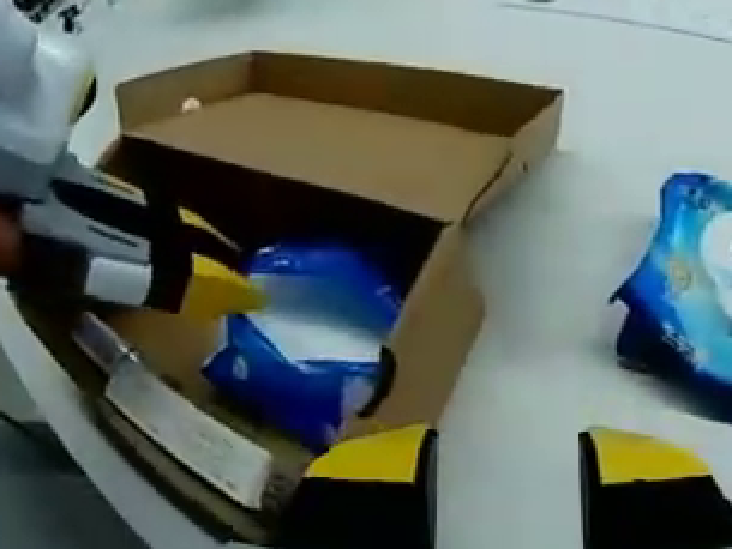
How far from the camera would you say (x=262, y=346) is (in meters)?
0.243

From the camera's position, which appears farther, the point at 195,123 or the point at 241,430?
the point at 195,123

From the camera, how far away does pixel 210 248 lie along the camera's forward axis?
0.278 meters

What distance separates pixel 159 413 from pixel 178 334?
0.369 feet

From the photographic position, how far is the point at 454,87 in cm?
34.2

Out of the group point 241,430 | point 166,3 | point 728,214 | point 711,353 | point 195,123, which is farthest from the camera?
point 166,3

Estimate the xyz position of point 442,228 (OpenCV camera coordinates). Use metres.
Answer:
(0.033, -0.020, 0.218)

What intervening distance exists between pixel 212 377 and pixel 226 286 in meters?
0.065

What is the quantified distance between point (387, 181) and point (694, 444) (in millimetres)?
207

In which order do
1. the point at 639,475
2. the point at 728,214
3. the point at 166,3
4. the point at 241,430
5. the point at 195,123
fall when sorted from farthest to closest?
the point at 166,3 > the point at 195,123 > the point at 241,430 > the point at 728,214 > the point at 639,475

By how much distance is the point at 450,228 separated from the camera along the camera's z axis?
210 millimetres

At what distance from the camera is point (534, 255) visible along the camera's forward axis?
29.1cm

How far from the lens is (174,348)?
0.337 metres

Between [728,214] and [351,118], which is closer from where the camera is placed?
[728,214]

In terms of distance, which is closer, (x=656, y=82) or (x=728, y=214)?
(x=728, y=214)

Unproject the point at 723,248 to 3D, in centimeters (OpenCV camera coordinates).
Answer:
(18.1, -0.9, 21.1)

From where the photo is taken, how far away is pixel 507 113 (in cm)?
32.6

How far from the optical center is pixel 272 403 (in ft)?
0.809

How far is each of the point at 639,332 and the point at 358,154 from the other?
18.9 cm

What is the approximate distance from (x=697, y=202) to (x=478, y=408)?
16.5 cm

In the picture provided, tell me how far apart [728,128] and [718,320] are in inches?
7.48

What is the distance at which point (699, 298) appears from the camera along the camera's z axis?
0.205 meters

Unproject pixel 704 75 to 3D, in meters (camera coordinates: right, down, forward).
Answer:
(0.275, -0.164, 0.325)
